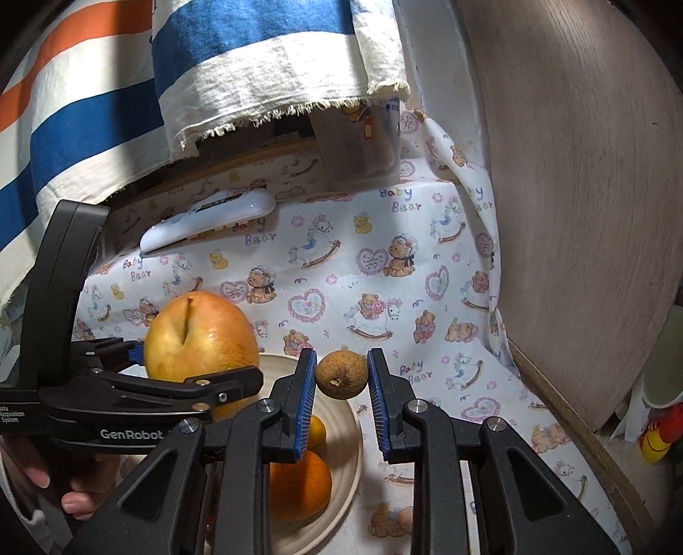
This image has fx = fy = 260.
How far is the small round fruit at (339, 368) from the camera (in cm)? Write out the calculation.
Real size: about 2.3 cm
Endpoints: (336, 350), (346, 399)
Size in pixels = sqrt((346 - 336)^2 + (399 - 350)^2) = 50 px
Depth = focal length * real size / size in pixels = 260 * 2.3 / 50 = 12.0 cm
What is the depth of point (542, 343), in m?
0.181
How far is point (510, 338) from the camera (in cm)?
22.2
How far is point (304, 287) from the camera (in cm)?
24.3
